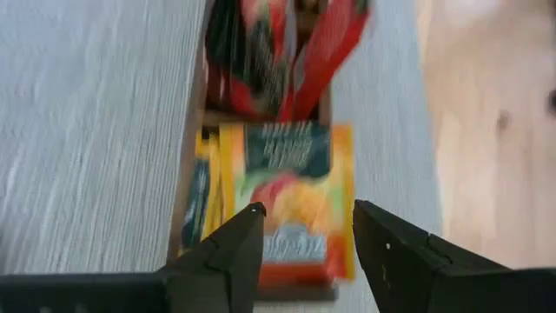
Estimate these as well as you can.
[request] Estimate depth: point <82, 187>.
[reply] 0.158 m from the camera.
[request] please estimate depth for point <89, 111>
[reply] Roughly 0.170 m from the viewpoint.
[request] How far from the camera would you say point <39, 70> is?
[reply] Around 0.167 m.
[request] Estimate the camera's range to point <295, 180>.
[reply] I'd estimate 0.126 m.
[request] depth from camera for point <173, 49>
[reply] Roughly 0.195 m.
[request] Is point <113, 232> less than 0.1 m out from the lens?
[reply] no
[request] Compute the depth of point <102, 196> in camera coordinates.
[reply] It's roughly 0.160 m from the lens.
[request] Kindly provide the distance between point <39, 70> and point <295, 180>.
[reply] Roughly 0.169 m in a straight line.
